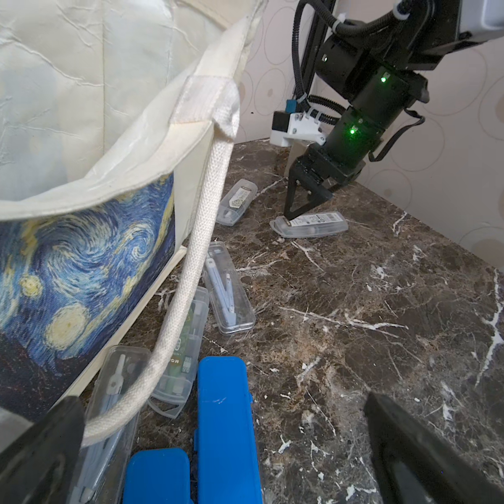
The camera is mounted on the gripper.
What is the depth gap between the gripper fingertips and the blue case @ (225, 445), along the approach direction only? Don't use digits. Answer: eighty-four millimetres
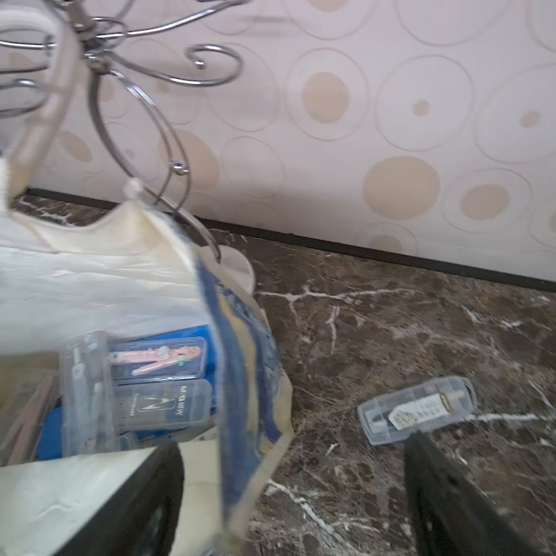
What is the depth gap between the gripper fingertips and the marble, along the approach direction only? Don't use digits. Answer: two hundred ninety-eight millimetres
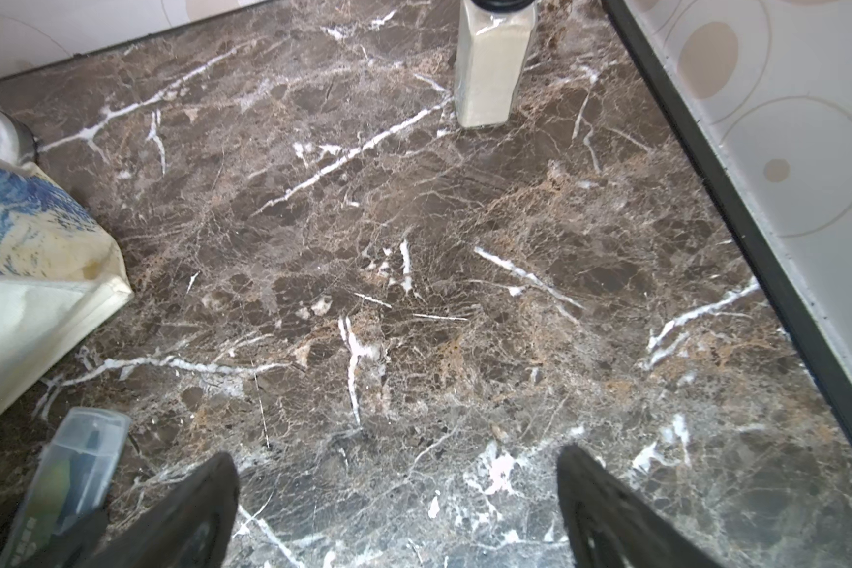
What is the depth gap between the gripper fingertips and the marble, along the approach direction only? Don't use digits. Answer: one hundred fifty millimetres
